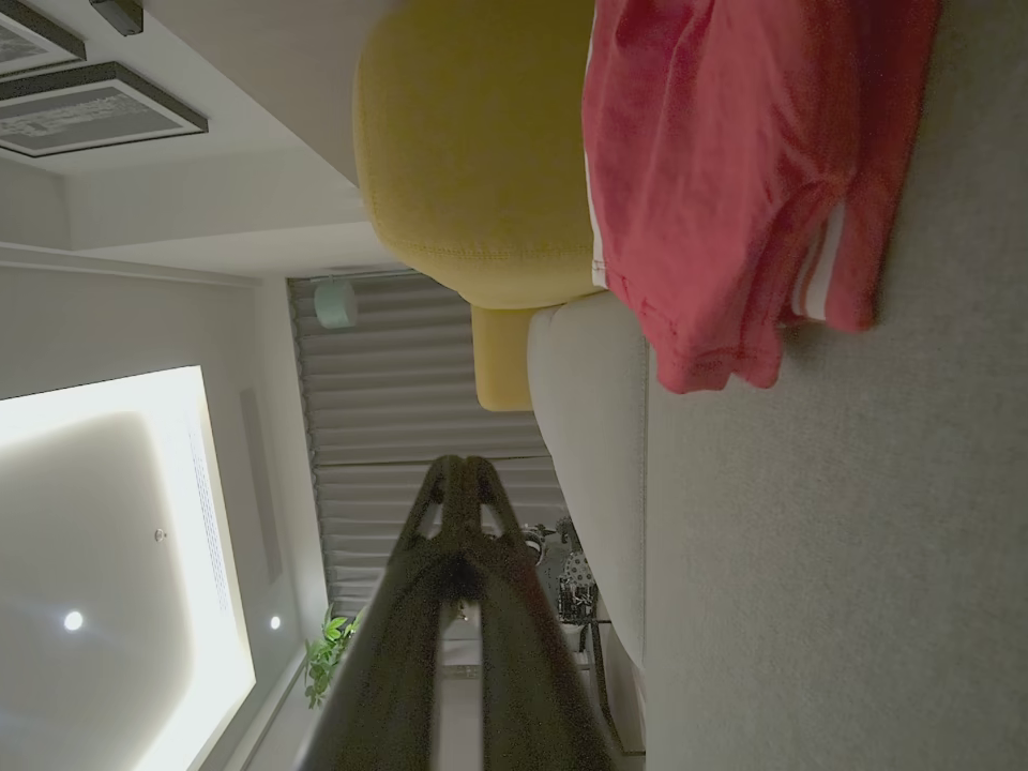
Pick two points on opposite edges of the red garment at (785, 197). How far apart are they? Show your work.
Actual size ~ 12.2 cm
Edge pixels: (592, 197), (900, 197)
Size in pixels = 900 - 592 = 308 px
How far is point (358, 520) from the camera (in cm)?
419.9
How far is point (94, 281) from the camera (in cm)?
265.4
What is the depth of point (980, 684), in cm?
15.1
